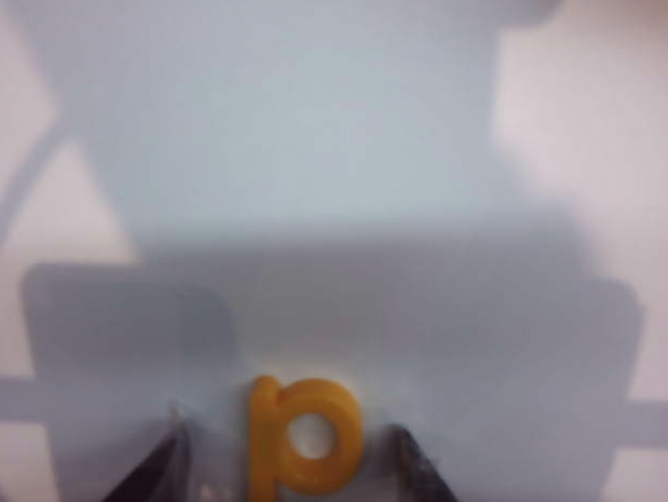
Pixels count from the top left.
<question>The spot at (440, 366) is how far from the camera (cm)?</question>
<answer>Looks like 9.9 cm.</answer>
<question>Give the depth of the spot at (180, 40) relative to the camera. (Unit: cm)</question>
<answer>8.3 cm.</answer>
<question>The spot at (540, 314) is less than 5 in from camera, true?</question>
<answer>Yes.</answer>
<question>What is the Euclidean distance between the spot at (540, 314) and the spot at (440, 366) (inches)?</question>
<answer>Around 0.9 in, point to point.</answer>
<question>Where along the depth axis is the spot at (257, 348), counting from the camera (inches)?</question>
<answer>Roughly 3.9 in.</answer>
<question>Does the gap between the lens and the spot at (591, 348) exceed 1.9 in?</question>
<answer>Yes.</answer>
